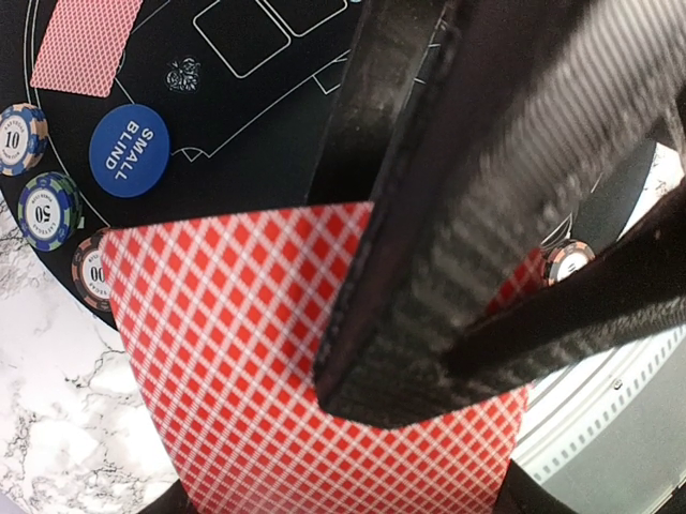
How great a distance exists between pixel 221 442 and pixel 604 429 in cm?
36.5

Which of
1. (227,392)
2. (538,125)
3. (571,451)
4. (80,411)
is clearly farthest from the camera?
(571,451)

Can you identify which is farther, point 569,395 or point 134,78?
point 569,395

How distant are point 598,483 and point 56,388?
1.740 ft

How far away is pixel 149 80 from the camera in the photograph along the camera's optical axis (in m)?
0.150

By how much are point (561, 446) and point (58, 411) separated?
1.357 ft

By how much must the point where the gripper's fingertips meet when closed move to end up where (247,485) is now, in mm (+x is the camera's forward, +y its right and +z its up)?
(-37, -20, 12)

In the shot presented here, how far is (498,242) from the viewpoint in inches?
1.01

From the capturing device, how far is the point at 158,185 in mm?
164

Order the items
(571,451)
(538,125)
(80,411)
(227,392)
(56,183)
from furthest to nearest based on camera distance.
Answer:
(571,451)
(80,411)
(56,183)
(227,392)
(538,125)

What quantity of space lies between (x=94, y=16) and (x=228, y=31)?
0.085 m

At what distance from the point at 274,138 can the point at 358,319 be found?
5.94 inches

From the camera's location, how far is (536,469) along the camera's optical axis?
10.30 inches

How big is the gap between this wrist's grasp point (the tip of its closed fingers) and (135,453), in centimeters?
21.1

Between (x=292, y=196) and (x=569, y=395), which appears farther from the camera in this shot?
(x=569, y=395)

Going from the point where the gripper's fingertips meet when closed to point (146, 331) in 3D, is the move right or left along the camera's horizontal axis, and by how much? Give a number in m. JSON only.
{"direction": "left", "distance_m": 0.031}

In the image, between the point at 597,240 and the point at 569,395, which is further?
the point at 569,395

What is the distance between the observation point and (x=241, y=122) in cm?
16.3

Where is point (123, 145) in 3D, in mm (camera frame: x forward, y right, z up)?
(153, -115, 61)

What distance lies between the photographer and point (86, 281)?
0.154 m

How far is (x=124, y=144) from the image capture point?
0.153 meters

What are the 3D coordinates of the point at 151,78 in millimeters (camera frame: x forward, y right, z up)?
(149, -101, 95)

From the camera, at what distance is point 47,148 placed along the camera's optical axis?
148mm

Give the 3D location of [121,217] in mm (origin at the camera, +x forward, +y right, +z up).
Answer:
(166, -121, 25)

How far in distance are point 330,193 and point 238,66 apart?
0.431 ft

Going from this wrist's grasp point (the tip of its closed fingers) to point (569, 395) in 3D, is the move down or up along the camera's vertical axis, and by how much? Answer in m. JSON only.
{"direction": "down", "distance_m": 0.053}

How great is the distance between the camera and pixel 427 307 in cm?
3.1
